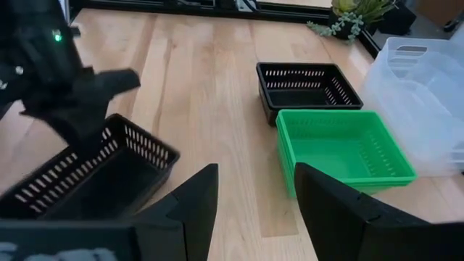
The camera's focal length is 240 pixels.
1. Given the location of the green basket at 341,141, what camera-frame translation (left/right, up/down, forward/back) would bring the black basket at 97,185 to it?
Right by 34.5 cm, up by 5.4 cm, forward by 8.1 cm.
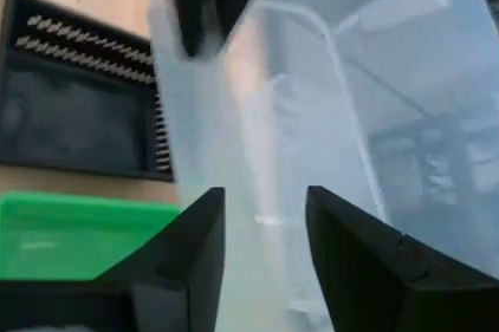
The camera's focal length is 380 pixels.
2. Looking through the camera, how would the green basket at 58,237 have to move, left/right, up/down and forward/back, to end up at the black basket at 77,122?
Right by 0.0 cm, up by 8.2 cm, forward by 3.3 cm.
